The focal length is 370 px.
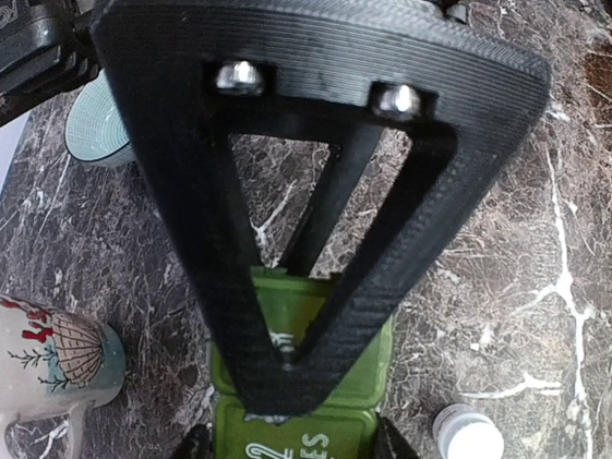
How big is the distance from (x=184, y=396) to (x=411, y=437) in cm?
16.0

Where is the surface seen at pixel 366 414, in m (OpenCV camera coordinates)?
(0.014, 0.042, 0.078)

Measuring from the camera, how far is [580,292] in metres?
0.205

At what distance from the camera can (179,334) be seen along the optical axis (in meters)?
0.259

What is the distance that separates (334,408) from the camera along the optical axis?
77 mm

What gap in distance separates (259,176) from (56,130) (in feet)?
0.939

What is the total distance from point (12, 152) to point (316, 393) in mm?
531

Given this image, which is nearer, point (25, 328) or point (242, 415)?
point (242, 415)

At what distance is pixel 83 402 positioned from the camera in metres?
0.210

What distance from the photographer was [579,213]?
0.220m

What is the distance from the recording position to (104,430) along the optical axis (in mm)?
247

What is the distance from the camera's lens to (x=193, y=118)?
4.5cm

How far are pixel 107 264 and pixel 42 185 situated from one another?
0.156 meters

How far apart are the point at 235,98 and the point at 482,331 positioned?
22.3 centimetres

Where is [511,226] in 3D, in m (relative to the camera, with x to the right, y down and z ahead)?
(0.140, -0.003, 0.230)

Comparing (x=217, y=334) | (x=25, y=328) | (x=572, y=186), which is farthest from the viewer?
(x=572, y=186)

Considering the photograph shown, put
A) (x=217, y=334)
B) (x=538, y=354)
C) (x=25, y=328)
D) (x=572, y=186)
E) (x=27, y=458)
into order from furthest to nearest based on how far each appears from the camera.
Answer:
(x=27, y=458)
(x=572, y=186)
(x=538, y=354)
(x=25, y=328)
(x=217, y=334)

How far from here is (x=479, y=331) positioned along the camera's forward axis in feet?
0.708

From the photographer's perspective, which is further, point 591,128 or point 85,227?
point 85,227

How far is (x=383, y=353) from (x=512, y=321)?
183mm

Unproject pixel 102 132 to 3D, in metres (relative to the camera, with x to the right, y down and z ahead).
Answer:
(-0.185, -0.090, 0.300)

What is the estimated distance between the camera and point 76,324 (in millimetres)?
224

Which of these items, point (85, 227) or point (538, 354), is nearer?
point (538, 354)
